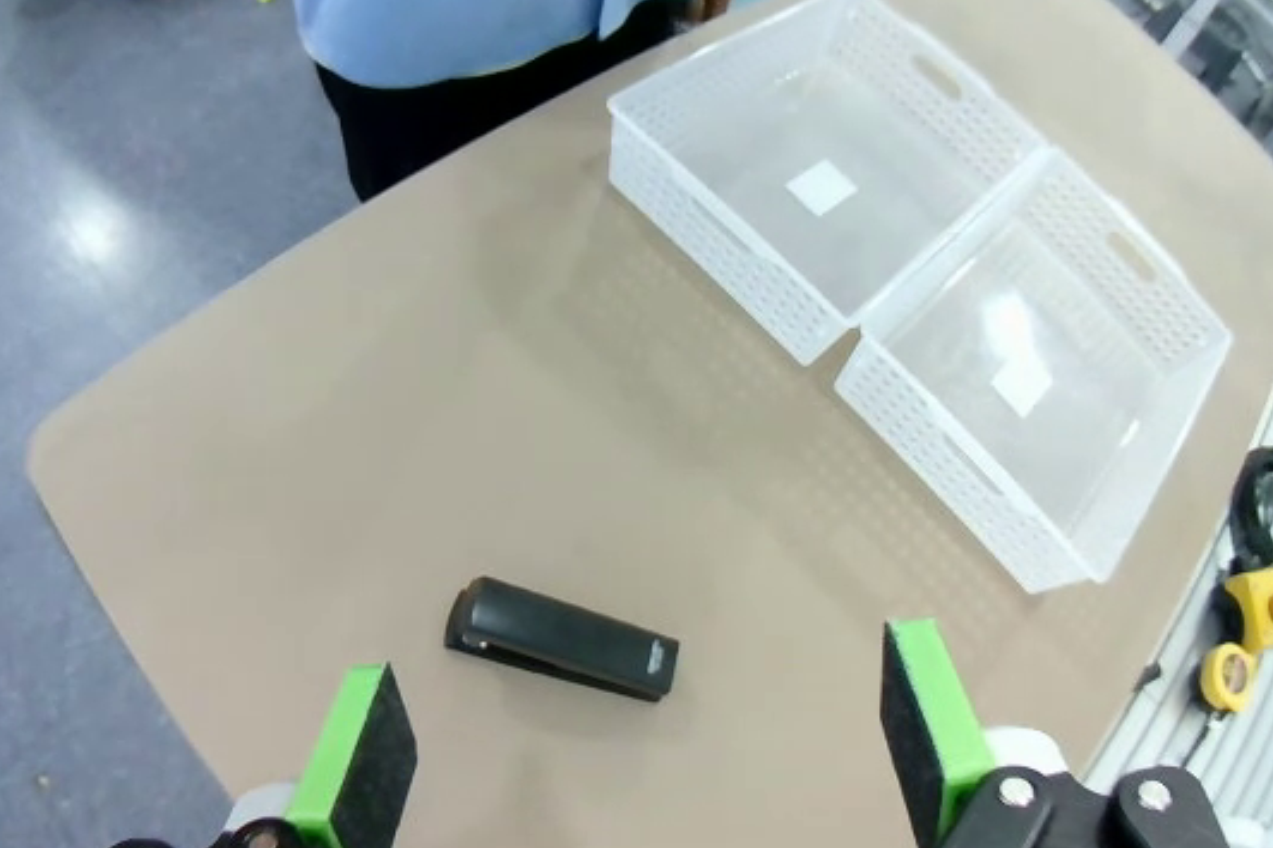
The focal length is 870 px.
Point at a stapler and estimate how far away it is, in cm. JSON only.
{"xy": [562, 643], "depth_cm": 41.3}
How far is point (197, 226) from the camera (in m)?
1.603
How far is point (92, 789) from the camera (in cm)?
112.9
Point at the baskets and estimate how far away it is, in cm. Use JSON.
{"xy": [706, 238], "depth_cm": 54.8}
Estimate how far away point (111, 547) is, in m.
0.445
